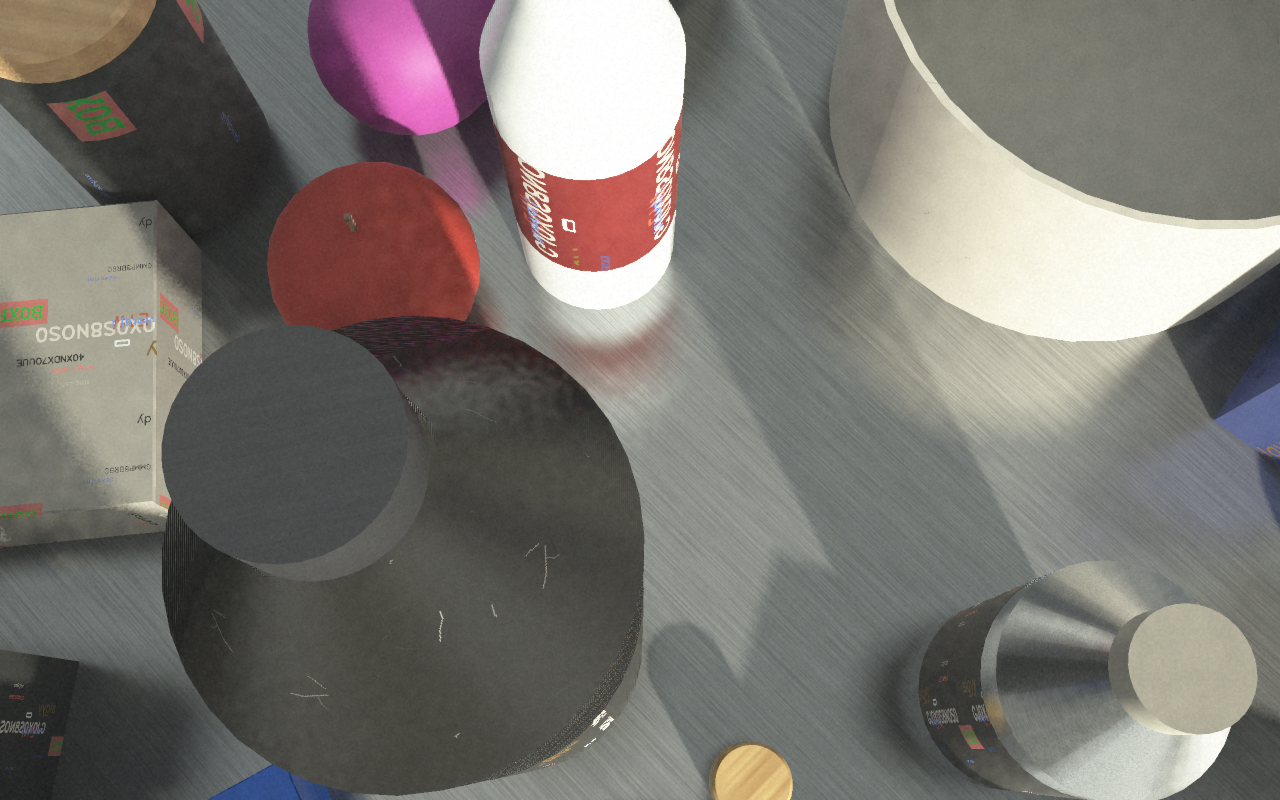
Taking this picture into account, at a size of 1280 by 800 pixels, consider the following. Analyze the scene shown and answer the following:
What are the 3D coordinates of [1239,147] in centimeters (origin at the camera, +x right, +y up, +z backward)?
(24.1, 10.1, -50.0)

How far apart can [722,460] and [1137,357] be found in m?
0.166

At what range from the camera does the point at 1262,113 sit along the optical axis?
50.4 cm

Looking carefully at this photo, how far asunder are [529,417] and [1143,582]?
0.204 metres

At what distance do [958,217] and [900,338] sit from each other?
69 millimetres

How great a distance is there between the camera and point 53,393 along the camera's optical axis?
0.426 metres

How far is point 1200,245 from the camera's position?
0.383 m

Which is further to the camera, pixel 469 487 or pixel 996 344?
pixel 996 344

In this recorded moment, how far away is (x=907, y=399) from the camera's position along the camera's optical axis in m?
0.476

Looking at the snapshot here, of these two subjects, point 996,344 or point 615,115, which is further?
point 996,344

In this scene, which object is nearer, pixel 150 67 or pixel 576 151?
pixel 576 151

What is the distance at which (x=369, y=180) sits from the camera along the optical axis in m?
0.429

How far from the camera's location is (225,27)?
0.519 m

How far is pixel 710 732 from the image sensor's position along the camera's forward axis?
1.453ft

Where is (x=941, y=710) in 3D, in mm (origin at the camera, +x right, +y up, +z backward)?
(97, -100, -402)

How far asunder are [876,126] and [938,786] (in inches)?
9.18

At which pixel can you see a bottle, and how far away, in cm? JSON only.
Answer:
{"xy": [401, 553], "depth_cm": 16.8}

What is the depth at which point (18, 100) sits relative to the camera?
387mm
